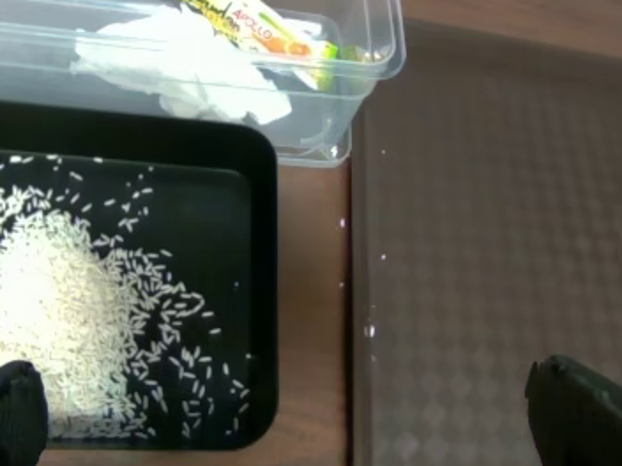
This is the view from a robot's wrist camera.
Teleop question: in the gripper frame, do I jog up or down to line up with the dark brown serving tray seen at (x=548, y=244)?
Down
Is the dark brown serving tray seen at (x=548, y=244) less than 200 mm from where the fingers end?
No
